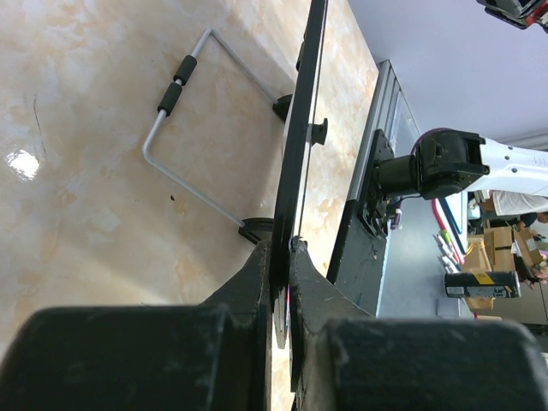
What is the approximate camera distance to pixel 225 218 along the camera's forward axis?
11.26 inches

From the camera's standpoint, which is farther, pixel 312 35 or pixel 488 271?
pixel 488 271

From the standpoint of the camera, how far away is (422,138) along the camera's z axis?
467 mm

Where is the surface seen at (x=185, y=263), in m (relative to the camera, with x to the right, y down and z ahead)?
(-0.069, 0.043, 0.249)

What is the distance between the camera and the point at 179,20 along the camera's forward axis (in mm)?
273

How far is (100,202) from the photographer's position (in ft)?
0.673

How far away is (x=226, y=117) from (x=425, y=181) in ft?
0.998

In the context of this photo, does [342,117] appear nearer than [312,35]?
No

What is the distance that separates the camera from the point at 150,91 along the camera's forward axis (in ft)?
0.797

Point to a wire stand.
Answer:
(169, 98)

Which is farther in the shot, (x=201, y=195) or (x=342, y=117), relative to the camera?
(x=342, y=117)

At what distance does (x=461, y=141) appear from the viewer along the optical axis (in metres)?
0.443

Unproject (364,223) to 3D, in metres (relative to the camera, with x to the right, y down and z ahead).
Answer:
(0.127, 0.026, 0.493)

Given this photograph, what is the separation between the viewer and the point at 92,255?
0.198 meters

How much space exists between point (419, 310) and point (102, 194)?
2.081 ft

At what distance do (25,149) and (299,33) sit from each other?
354mm

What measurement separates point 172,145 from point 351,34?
453 mm

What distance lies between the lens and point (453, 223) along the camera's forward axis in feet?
3.048
